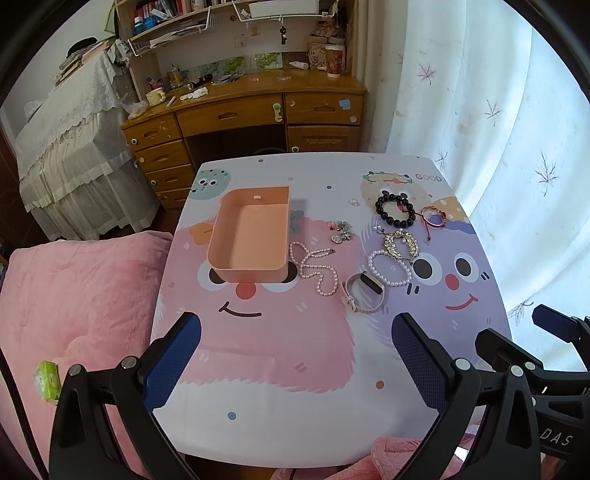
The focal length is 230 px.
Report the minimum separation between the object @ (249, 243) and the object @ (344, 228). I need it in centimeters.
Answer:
7
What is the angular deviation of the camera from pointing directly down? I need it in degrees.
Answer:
36
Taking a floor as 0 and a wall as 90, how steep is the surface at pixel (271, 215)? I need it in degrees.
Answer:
2
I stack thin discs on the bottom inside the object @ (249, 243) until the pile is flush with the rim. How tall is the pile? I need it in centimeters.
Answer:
4
